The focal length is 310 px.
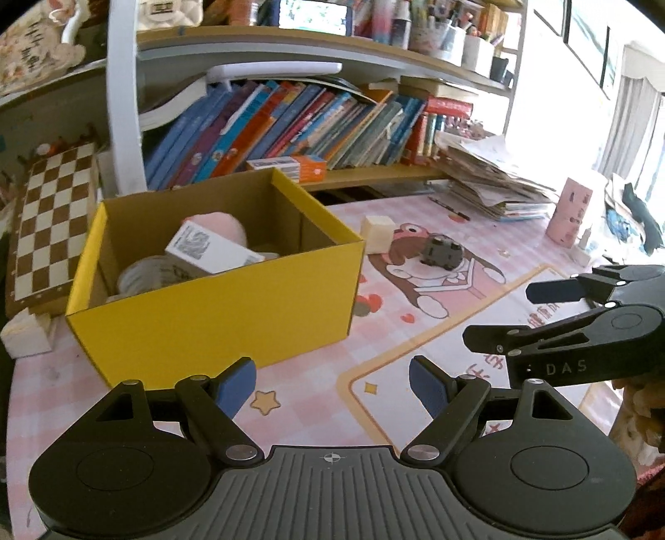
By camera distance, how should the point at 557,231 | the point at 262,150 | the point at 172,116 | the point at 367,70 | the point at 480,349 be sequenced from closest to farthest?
the point at 480,349, the point at 172,116, the point at 262,150, the point at 557,231, the point at 367,70

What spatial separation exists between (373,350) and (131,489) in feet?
0.948

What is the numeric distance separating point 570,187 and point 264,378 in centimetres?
74.8

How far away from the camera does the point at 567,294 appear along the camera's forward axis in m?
0.189

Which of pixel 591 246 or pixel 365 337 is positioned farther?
pixel 591 246

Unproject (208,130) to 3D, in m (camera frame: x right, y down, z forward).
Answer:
(-0.221, -0.277, 0.467)

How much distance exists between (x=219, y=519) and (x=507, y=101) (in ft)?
3.368

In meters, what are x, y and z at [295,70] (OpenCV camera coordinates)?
(-0.059, -0.334, 0.393)

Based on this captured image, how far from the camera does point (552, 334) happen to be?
0.131 m

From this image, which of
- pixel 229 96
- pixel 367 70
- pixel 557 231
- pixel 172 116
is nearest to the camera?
pixel 172 116

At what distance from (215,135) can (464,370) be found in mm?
532

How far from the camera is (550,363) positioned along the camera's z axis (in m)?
0.117

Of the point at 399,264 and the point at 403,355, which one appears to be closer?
the point at 403,355

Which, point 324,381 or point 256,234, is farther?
point 256,234

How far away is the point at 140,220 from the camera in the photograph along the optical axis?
32.8 centimetres

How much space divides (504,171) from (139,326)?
0.674 meters

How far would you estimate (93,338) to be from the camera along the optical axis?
0.171m

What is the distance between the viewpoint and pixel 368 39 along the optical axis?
457 millimetres

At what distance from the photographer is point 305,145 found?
586mm

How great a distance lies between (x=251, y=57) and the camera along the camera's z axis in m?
0.543

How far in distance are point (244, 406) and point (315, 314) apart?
105 millimetres

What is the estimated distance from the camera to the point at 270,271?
0.223 metres

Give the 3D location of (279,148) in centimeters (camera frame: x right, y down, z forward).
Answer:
(-10.6, -27.1, 55.6)
